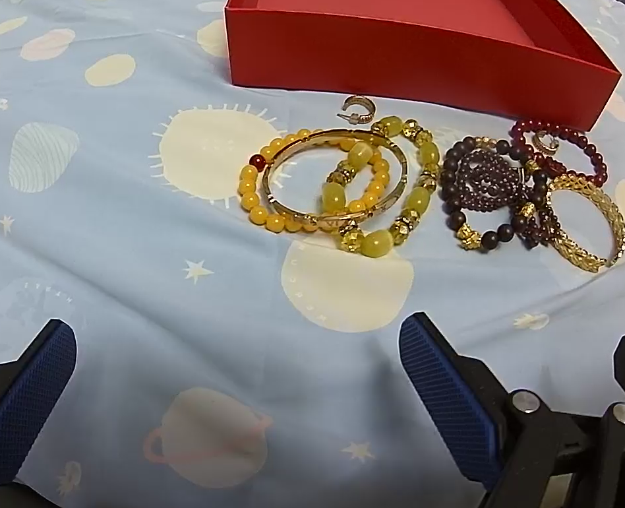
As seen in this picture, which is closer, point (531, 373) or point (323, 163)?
point (531, 373)

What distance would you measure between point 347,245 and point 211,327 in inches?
2.42

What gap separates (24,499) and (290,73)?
0.756 feet

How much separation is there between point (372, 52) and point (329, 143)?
0.053 metres

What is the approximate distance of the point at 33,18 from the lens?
0.815 feet

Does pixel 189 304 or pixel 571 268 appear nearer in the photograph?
pixel 189 304

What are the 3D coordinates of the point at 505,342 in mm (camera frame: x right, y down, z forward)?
(78, 37, 147)

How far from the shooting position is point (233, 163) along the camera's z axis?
0.180m

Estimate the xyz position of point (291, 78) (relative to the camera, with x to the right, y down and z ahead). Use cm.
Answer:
(-0.9, -9.4, 20.3)

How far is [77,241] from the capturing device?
0.493ft

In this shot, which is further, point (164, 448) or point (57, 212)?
point (57, 212)

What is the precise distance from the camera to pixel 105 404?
12.0 cm

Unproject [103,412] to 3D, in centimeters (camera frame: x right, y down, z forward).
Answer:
(-6.8, 5.7, 11.8)

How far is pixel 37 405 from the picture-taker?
0.258 ft

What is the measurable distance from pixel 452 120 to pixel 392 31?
0.062 metres

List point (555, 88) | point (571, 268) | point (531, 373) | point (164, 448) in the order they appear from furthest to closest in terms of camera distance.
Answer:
point (555, 88), point (571, 268), point (531, 373), point (164, 448)

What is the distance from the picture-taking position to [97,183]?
166 mm

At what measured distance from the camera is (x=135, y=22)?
24.2cm

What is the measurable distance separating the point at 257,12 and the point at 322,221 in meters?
0.105

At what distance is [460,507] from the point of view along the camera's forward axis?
11.4 cm

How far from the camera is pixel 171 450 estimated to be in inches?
4.55

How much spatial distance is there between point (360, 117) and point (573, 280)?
0.136 metres

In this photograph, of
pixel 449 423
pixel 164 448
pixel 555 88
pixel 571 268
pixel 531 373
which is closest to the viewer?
pixel 449 423
